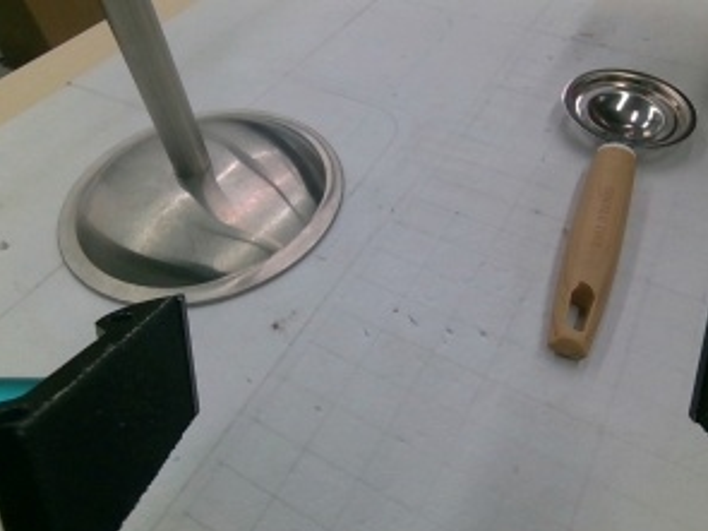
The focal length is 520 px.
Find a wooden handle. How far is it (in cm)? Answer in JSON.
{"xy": [594, 236], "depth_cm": 23.8}
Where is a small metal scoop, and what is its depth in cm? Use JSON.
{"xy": [630, 109], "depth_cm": 31.1}
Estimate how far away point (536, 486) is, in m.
0.182
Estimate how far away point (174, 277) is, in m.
0.241
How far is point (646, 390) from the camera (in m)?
0.205
